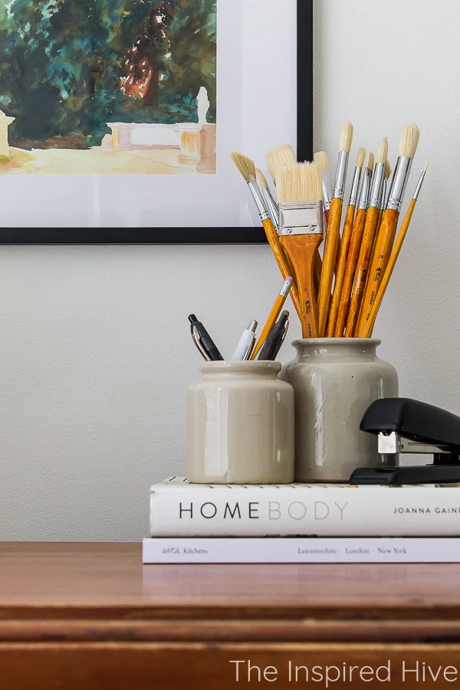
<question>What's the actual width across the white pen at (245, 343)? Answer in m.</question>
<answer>0.011</answer>
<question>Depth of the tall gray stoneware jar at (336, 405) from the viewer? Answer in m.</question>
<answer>0.752</answer>
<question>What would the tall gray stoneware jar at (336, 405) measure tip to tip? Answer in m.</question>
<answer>0.104</answer>
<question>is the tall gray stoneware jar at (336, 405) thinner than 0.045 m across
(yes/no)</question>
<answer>No.</answer>
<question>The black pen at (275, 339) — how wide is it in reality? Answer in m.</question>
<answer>0.012</answer>
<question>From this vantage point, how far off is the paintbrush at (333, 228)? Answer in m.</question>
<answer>0.797</answer>
